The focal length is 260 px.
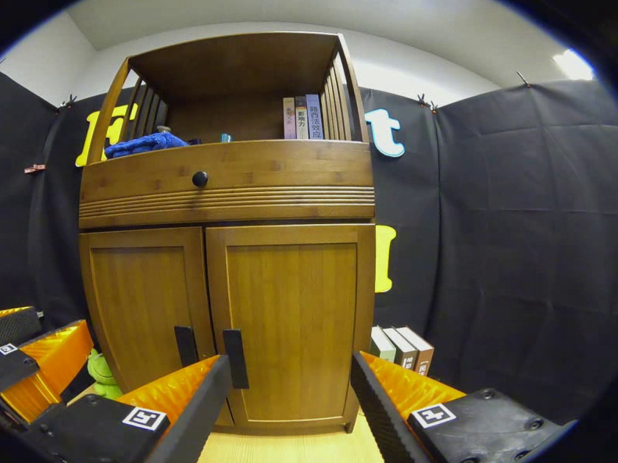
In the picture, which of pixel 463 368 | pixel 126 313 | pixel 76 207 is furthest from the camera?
pixel 463 368

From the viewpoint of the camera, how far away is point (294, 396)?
15.58 inches

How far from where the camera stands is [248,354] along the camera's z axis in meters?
0.38

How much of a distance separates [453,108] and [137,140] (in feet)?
4.72

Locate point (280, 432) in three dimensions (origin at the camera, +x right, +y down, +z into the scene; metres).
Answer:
(-0.059, 0.607, 0.457)

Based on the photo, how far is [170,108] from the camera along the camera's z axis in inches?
28.89

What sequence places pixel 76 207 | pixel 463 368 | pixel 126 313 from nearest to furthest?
pixel 126 313 < pixel 76 207 < pixel 463 368

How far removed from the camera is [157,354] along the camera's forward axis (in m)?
0.35

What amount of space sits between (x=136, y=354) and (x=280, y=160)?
0.50 m

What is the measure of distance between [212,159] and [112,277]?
0.30 metres

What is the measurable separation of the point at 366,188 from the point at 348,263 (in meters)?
0.15

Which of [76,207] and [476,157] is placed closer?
[76,207]

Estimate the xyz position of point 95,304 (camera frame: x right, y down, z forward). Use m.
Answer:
(-0.403, 0.152, 0.328)

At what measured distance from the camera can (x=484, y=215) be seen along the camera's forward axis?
36.22 inches

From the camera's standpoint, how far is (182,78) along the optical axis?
0.58 meters

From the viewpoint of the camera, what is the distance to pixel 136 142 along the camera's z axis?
39.9cm

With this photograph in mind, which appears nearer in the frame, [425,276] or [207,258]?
[207,258]

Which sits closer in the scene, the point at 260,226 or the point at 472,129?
the point at 260,226

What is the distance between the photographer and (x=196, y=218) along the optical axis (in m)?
0.37

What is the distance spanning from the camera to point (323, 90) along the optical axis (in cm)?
75.2

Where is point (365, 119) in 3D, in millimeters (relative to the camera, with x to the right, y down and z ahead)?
(115, -251, 443)

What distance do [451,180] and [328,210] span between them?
3.334 feet

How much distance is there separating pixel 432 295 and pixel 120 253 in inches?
50.71
